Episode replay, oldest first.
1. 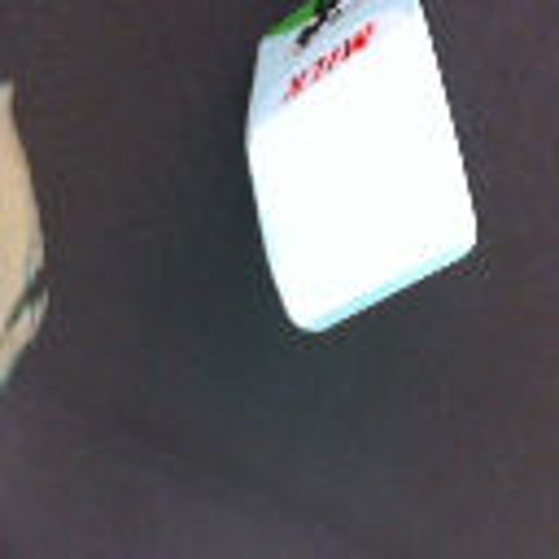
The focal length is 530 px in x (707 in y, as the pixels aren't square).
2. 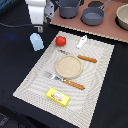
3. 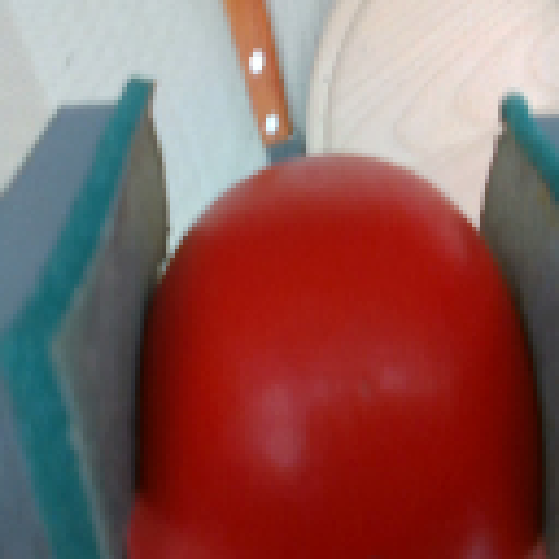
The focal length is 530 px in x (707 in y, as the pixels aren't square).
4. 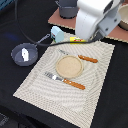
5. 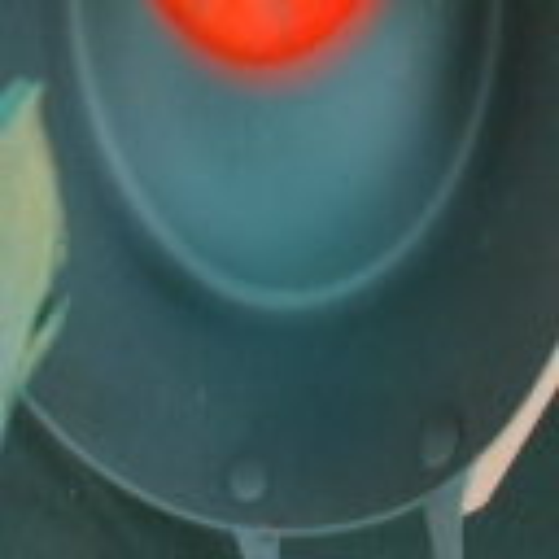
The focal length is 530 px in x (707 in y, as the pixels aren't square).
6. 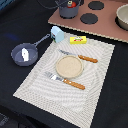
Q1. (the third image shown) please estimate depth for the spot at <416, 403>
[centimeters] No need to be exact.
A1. 5 centimetres

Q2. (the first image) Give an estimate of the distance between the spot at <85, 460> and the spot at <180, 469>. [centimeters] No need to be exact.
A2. 5 centimetres

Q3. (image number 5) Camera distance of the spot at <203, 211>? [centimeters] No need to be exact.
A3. 15 centimetres

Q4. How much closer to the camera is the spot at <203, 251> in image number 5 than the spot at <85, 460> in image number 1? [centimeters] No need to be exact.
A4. 14 centimetres

